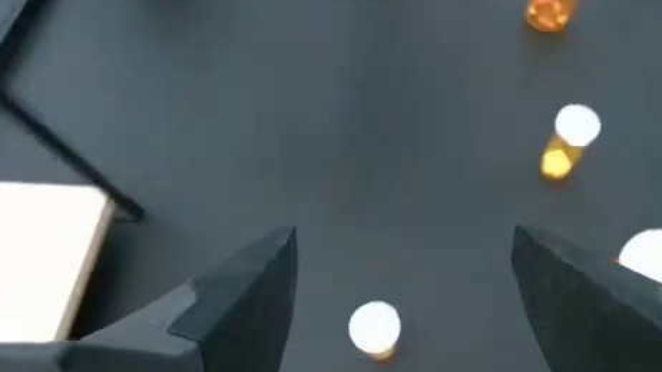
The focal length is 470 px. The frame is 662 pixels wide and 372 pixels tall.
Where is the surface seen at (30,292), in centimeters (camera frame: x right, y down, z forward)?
(-19.7, 7.0, 31.9)

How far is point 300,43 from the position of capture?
0.442 meters

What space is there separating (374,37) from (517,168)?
0.596 ft

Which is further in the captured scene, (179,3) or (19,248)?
(179,3)

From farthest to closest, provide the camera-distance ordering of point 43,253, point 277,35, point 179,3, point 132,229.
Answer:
point 179,3, point 277,35, point 132,229, point 43,253

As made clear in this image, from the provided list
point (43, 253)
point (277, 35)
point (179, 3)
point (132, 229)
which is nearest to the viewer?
point (43, 253)

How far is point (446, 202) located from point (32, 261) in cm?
29.4

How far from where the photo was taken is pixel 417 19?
43.5 centimetres

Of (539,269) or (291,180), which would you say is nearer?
(539,269)

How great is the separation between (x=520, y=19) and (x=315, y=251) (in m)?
0.287

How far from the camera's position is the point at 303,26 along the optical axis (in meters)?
0.451

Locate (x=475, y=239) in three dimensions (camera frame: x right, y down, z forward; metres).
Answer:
(0.105, 0.039, 0.334)

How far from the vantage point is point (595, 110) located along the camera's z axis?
365 mm

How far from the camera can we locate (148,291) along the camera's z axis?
355mm

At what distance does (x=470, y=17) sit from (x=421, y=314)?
0.280 m

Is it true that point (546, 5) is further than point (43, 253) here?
Yes

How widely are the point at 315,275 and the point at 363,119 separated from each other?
138 millimetres

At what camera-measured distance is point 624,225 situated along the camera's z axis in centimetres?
32.1

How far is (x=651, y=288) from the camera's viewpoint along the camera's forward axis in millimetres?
68

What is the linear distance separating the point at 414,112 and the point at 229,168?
0.532 ft

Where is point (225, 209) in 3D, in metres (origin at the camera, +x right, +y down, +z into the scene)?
(-0.083, 0.018, 0.375)

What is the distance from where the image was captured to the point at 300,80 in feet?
1.386

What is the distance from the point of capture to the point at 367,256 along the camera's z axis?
13.40 inches
